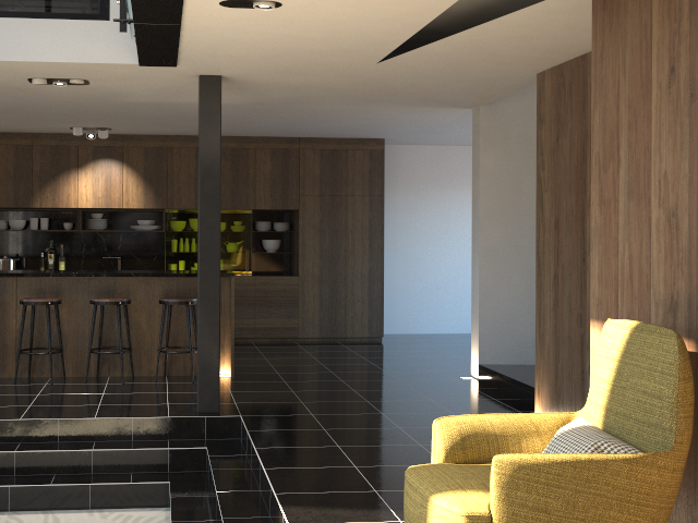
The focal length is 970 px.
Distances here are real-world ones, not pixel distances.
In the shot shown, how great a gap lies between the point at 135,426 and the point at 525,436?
4.09 meters

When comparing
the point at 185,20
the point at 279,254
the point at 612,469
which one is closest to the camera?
the point at 612,469

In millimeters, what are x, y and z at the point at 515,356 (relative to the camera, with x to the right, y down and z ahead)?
(1623, 934, 9712)

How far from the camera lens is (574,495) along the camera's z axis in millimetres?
3460

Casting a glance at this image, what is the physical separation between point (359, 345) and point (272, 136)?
2942mm

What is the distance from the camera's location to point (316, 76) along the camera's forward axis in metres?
7.72

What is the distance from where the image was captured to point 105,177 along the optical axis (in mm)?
12183

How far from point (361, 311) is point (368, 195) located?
1533mm

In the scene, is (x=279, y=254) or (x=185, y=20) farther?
(x=279, y=254)

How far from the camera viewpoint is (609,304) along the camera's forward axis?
468cm

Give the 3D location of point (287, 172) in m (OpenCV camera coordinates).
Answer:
(-0.81, -1.17, 12.64)

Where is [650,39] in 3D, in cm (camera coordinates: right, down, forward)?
(130, -96, 428)

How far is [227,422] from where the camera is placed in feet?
24.8

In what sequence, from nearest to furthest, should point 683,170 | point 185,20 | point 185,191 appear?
point 683,170, point 185,20, point 185,191

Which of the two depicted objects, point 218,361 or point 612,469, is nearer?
point 612,469

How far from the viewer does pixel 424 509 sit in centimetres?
363

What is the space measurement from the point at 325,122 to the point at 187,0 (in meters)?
5.88

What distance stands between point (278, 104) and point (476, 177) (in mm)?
2095

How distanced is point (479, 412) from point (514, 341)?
6.21ft

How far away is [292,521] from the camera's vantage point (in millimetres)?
4869

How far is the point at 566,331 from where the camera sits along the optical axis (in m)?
7.15

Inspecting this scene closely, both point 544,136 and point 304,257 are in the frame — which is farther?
point 304,257

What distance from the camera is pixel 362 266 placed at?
42.2 feet
